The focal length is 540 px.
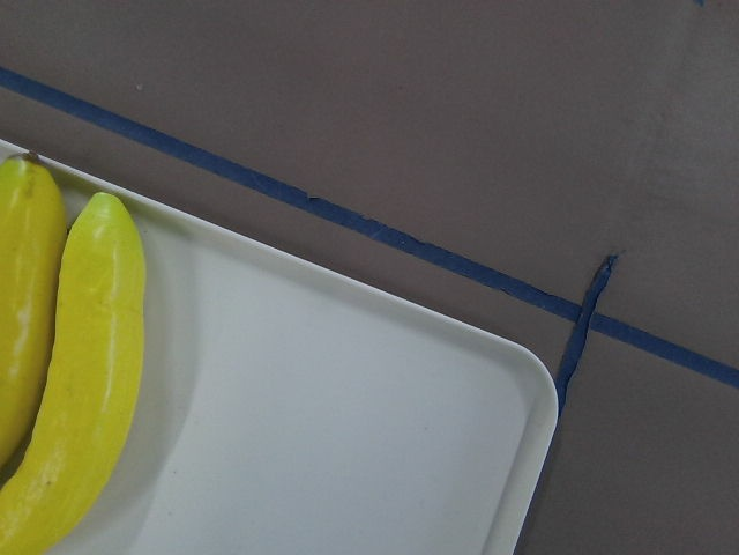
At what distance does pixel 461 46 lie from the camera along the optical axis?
0.31 m

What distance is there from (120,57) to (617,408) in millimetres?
333

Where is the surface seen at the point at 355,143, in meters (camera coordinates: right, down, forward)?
(-0.008, -0.076, 0.298)

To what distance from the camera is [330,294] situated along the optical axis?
287 millimetres

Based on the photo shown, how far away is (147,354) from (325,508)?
4.79 inches

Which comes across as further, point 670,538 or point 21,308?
point 670,538

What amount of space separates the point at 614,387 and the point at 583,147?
0.447ft

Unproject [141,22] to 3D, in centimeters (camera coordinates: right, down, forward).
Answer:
(-12.7, -14.3, 29.7)

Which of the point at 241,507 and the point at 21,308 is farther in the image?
the point at 241,507

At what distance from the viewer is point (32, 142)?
0.29m

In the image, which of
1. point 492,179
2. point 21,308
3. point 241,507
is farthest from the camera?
point 492,179

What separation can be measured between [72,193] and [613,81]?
0.31 m

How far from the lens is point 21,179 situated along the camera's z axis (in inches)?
9.96

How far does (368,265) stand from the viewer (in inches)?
11.50

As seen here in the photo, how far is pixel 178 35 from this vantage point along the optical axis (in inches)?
11.73

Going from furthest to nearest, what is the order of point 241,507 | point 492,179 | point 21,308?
point 492,179 → point 241,507 → point 21,308

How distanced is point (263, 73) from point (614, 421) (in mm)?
272

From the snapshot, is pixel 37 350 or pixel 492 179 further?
pixel 492 179

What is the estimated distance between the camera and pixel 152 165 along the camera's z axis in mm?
290

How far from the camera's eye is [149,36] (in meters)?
0.30

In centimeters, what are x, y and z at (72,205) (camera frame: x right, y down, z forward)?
(-15.7, -4.0, 28.2)

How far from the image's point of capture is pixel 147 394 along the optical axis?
0.28 m

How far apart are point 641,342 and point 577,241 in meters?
0.07
